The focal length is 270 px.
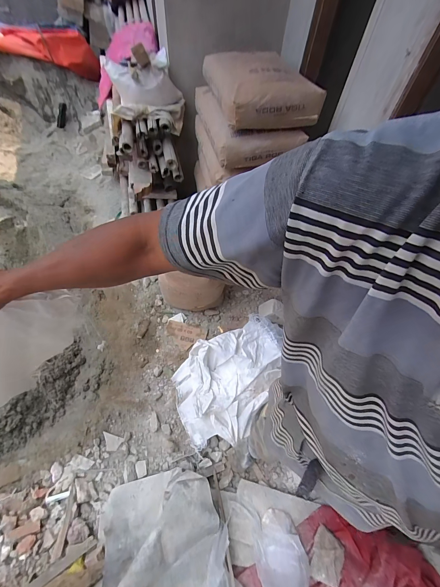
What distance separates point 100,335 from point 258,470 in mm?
1075

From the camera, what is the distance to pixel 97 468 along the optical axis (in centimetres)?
117.7

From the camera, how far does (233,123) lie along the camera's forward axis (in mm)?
1002

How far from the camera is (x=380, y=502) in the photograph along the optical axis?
34.9cm

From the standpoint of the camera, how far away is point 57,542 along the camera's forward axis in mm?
991

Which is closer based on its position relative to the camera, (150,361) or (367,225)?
(367,225)

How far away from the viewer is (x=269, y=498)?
1047 millimetres

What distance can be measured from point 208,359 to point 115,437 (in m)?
0.549

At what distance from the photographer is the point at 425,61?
720mm

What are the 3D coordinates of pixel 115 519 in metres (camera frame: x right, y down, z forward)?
(-0.387, 0.841, 1.006)

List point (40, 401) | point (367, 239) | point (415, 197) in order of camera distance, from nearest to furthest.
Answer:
point (415, 197) → point (367, 239) → point (40, 401)

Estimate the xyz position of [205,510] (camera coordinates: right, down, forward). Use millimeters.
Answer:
(-50, 730, 913)

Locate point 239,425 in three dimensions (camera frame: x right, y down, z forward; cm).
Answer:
(8.8, 58.5, 119.8)

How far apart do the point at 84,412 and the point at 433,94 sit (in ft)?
5.885

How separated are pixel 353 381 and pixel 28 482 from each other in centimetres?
147.8

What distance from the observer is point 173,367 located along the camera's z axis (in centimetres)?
138.9

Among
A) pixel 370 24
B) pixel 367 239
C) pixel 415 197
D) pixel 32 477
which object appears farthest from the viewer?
pixel 32 477

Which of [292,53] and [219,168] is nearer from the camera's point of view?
[219,168]

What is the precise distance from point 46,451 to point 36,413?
18.1cm

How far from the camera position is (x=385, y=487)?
0.328m

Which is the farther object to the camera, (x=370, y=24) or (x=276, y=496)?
(x=276, y=496)

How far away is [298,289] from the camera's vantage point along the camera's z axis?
255mm

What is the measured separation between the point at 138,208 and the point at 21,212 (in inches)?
35.77
